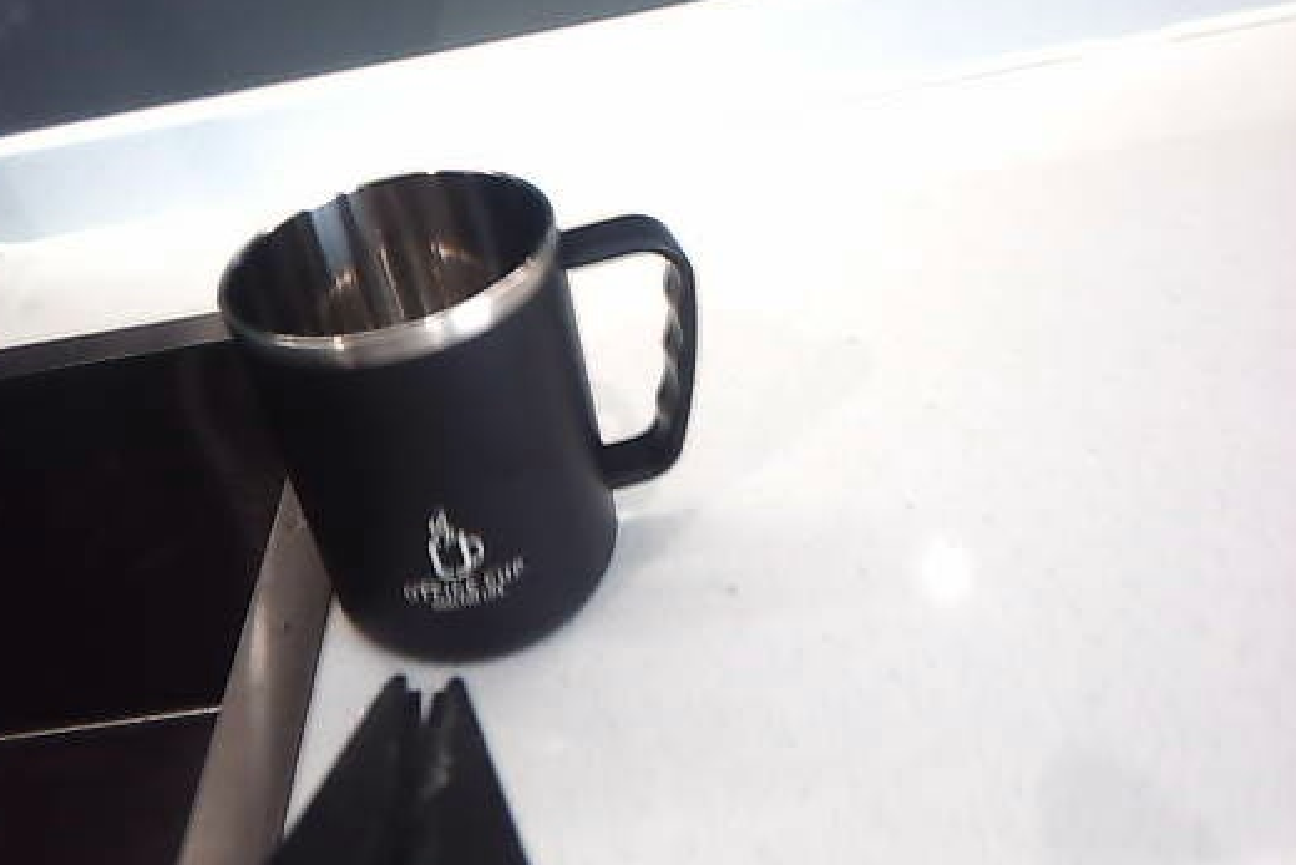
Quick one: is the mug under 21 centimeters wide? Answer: yes
